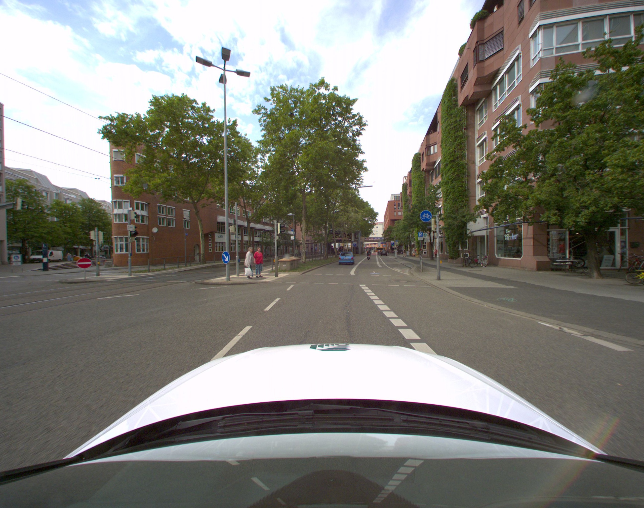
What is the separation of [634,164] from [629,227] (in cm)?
1108

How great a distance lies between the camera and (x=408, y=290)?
9.39m

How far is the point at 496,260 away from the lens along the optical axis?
67.2 ft

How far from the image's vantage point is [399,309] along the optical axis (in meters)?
6.27

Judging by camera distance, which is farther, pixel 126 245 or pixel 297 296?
pixel 126 245

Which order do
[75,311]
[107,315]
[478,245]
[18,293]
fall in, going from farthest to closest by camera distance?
[478,245], [18,293], [75,311], [107,315]

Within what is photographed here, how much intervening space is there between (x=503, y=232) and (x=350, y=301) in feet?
70.2

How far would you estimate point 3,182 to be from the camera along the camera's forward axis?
30.3m

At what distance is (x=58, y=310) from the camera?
258 inches

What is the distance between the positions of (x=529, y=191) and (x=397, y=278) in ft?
25.2

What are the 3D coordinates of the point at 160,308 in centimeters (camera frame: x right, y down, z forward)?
(-457, 151, 662)

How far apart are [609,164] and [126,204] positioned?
1899 inches

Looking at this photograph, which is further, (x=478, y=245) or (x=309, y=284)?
(x=478, y=245)

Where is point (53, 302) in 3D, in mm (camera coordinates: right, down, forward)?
(-8783, 1593, 7737)

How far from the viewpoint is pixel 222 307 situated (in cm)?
665

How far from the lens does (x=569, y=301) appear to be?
694 centimetres

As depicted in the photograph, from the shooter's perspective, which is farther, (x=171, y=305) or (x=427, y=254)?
(x=427, y=254)

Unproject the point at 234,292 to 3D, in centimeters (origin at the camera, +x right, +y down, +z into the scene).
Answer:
(-338, 146, 886)

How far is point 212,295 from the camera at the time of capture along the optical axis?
854 cm

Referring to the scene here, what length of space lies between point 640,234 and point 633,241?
23.0 inches

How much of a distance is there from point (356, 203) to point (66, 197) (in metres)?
74.0

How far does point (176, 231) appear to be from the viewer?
40179 millimetres

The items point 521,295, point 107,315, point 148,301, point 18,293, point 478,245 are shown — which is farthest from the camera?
point 478,245
